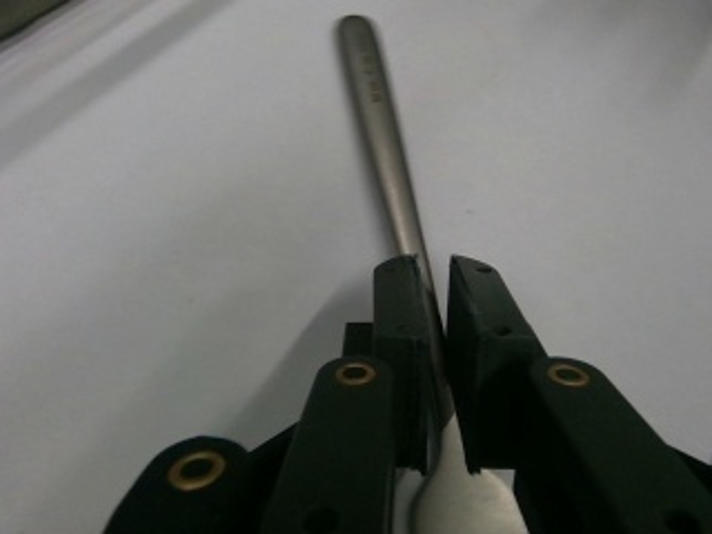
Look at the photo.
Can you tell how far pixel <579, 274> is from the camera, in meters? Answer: Its depth is about 0.119 m.
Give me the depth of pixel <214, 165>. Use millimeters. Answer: It's about 126 mm away.
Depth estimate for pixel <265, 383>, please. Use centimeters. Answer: About 10.3 cm from the camera.
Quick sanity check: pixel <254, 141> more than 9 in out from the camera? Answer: No
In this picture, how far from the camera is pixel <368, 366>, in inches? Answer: 2.7 in, roughly.
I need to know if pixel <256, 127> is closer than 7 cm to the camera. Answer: No
